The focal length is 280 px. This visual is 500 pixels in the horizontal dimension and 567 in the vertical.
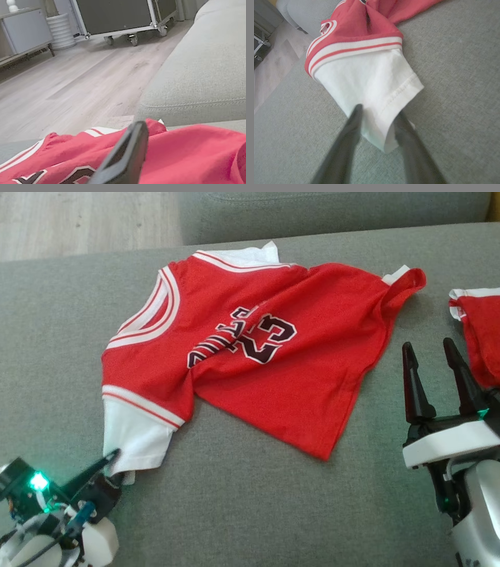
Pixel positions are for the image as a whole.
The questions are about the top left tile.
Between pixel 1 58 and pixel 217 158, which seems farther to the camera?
pixel 1 58

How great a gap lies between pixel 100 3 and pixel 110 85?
110.6cm

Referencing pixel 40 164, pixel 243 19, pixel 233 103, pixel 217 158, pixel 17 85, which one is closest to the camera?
pixel 217 158

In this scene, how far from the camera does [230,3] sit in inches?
62.76

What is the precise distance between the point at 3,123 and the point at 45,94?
35.8 cm

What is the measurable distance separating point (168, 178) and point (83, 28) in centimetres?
271.0

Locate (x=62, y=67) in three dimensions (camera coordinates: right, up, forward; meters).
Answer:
(-0.483, 0.201, 2.612)

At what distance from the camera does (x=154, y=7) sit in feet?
8.43

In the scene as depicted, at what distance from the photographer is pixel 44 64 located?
2.92 m

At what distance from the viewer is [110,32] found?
275.3 cm

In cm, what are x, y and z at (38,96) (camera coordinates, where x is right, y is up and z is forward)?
(-51.6, -3.5, 201.8)

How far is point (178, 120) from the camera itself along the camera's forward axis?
0.56 m

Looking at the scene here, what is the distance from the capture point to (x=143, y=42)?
279.6 cm

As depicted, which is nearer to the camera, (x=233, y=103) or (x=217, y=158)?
(x=217, y=158)

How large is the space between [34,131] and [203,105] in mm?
1134

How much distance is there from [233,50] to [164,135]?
45.3 cm

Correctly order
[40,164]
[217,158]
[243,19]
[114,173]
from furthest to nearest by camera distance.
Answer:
[243,19]
[40,164]
[217,158]
[114,173]

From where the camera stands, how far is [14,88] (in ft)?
7.77

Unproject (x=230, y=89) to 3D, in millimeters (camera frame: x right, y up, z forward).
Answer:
(208, 6, 534)

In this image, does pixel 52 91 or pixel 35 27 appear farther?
pixel 35 27

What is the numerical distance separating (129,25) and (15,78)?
1.05 meters

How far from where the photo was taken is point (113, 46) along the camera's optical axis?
294.8cm

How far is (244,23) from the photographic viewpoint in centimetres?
91.4
